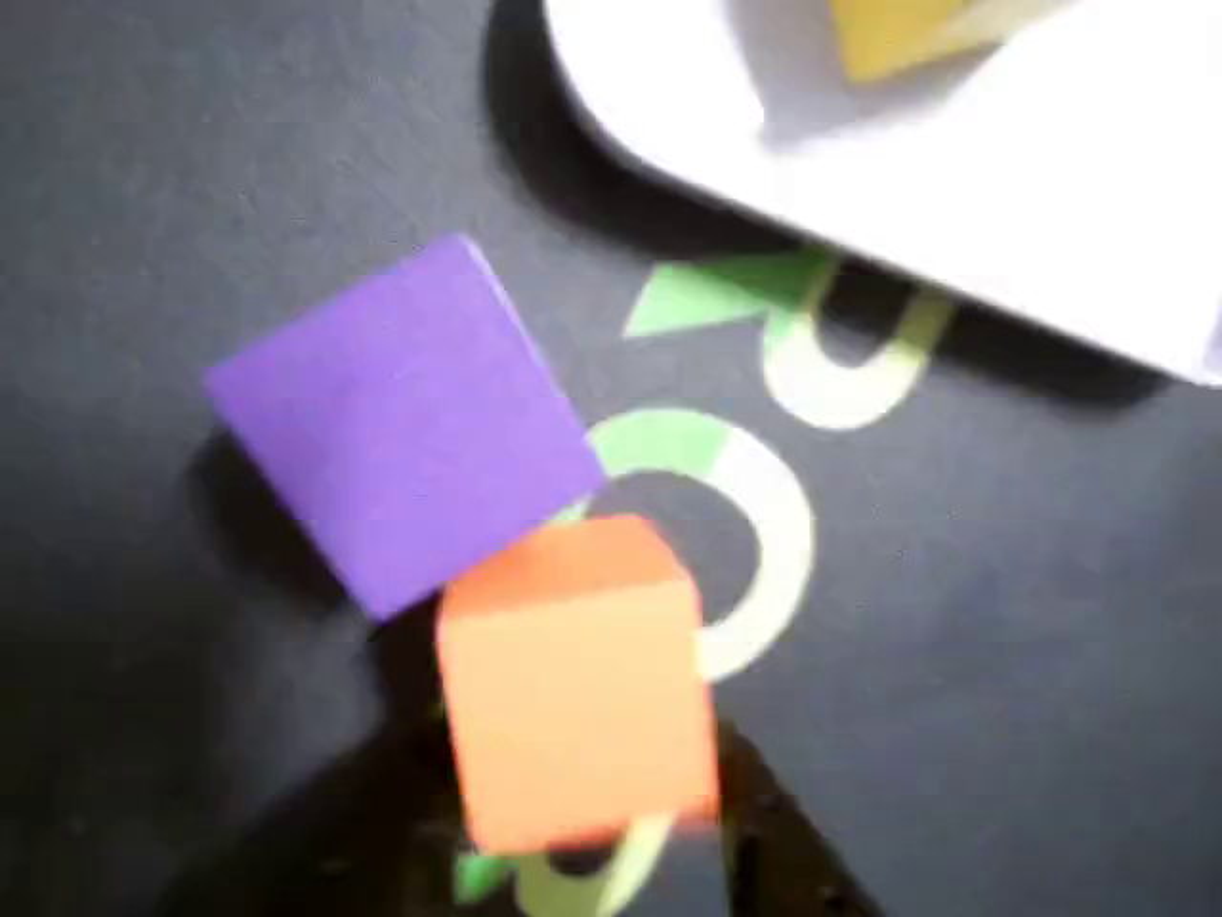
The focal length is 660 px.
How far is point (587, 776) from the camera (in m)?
0.077
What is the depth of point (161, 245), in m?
0.080
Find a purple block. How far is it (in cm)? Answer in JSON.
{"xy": [405, 419], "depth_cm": 6.4}
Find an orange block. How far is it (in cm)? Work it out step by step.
Location: (579, 705)
Endpoints: (448, 703), (695, 664)
Size in the image = √((695 - 448)² + (703 - 664)²) = 250 px
Actual size ≈ 2.8 cm
Depth = focal length · actual size / size in the image = 660 · 2.8 / 250 = 7.4 cm
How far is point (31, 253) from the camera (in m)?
0.078
